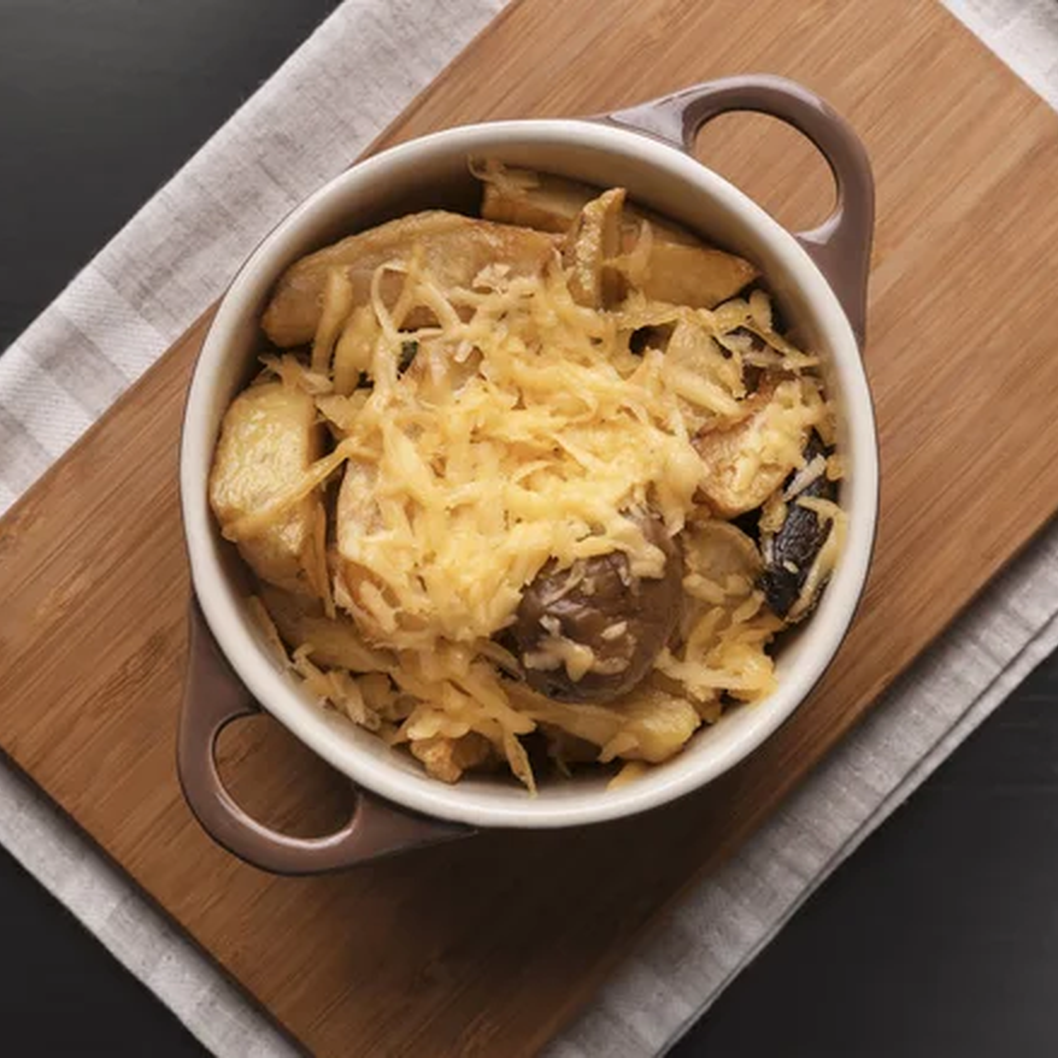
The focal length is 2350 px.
Prompt: i need the depth for the food in bowl at [529, 480]
Use a full sentence.
Response: Relative to the camera, the food in bowl at [529, 480] sits at a depth of 475 millimeters.

Prompt: i need the depth for the golden potato wedge at [398, 244]
Use a full sentence.
Response: Relative to the camera, the golden potato wedge at [398, 244] sits at a depth of 484 millimeters.

Prompt: i need the depth for the dark mushroom piece at [796, 545]
Use a full sentence.
Response: Relative to the camera, the dark mushroom piece at [796, 545] sits at a depth of 485 millimeters.

Prompt: i need the depth for the melted cheese topping at [516, 502]
Use a full sentence.
Response: Relative to the camera, the melted cheese topping at [516, 502] sits at a depth of 469 millimeters.

Prompt: i need the depth for the brown casserole dish handle at [251, 832]
Use a full sentence.
Response: Relative to the camera, the brown casserole dish handle at [251, 832] sits at a depth of 480 millimeters.

Prompt: i need the depth for the point at [430, 109]
Use a full sentence.
Response: Relative to the camera, the point at [430, 109] sits at a depth of 556 millimeters.

